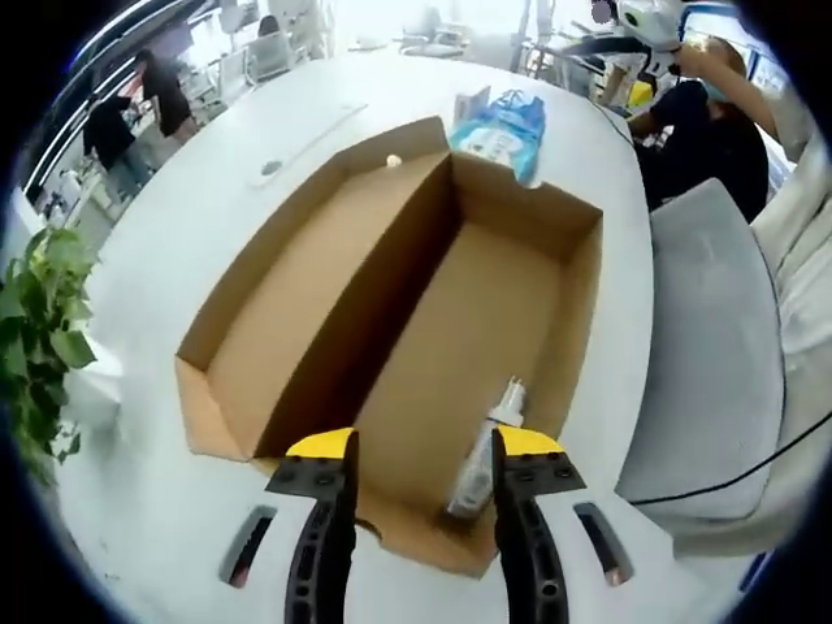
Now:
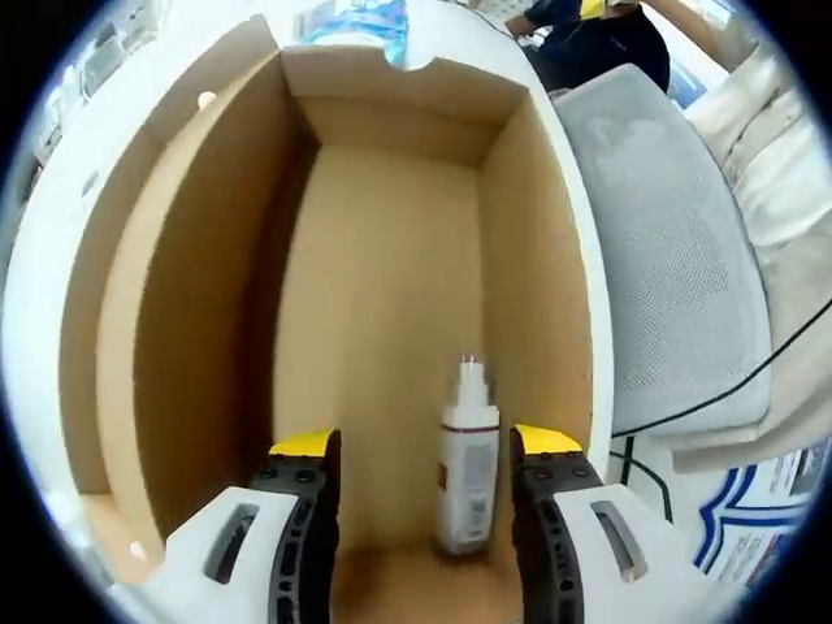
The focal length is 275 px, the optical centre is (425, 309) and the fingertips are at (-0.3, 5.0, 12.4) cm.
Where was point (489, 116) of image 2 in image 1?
[574, 229]
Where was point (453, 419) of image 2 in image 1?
[493, 413]
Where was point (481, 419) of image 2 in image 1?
[511, 420]
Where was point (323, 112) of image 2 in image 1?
[469, 198]
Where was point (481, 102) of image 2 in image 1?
[570, 219]
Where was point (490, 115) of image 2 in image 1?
[575, 229]
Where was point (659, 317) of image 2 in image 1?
[688, 409]
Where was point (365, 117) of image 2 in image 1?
[496, 211]
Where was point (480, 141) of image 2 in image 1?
[568, 244]
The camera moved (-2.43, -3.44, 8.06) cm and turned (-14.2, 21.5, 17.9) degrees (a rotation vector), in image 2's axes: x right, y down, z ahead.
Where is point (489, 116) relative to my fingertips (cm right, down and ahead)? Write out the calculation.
Match in image 1: (574, 229)
Lens distortion: too large to triangulate
Depth by eye ≈ 14.4 cm
Right of the camera ≈ 4.2 cm
Down from the camera ≈ -12.6 cm
Offset = (right, down, depth) − fingertips = (4.2, -12.6, 14.4) − (-0.3, 5.0, 12.4) = (4.5, -17.6, 2.0) cm
If I closed now, would that point be between the fingertips? no
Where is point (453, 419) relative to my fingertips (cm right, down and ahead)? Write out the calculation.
Match in image 1: (493, 413)
Lens distortion: small
Without the rotation = (493, 413) rotated by (14.2, -21.5, -17.9) degrees = (405, 331)
Parallax in y = 331 − 419 = -88 px
Pixels from centre = 331 − 309 = 22 px
Depth = (focal length × move down − pixels from centre × move ahead) / parallax = (275 × (-3.44) − 22 × 8.06) / (-88) = (-946 − 177.32) / (-88) = -1123.32 / (-88) = 12.8 cm
Right of the camera ≈ 1.3 cm
Down from the camera ≈ 5.4 cm
Offset = (right, down, depth) − fingertips = (1.3, 5.4, 12.8) − (-0.3, 5.0, 12.4) = (1.6, 0.4, 0.4) cm
If I closed now, would that point be between the fingertips? yes
